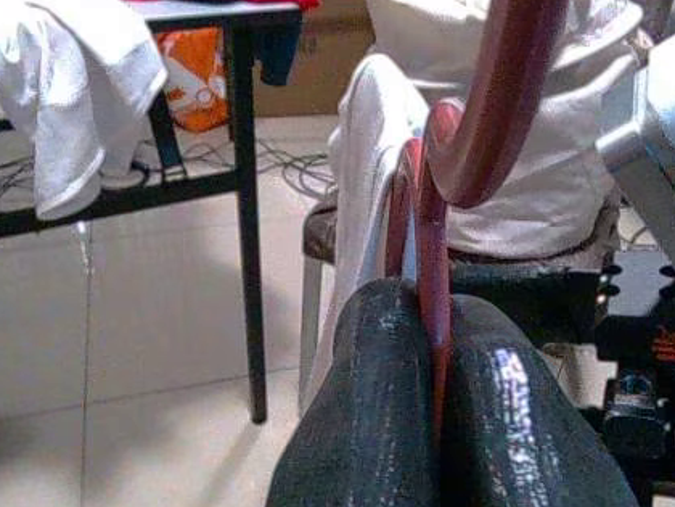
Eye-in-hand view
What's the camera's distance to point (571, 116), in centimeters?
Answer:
Approximately 76.6 centimeters.
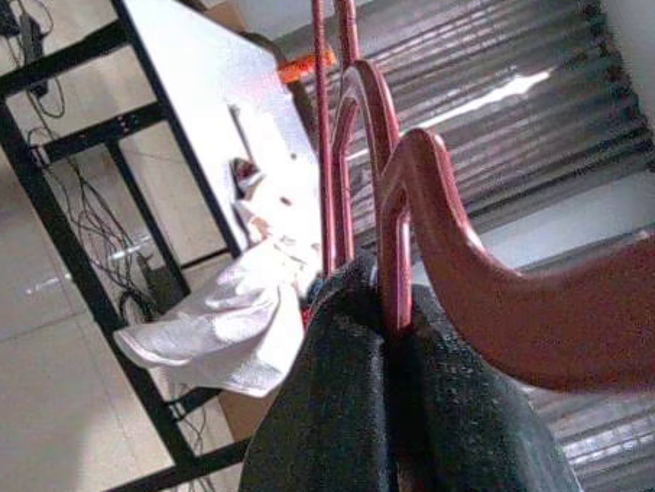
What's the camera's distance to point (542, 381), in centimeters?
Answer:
Approximately 6.0 centimeters.
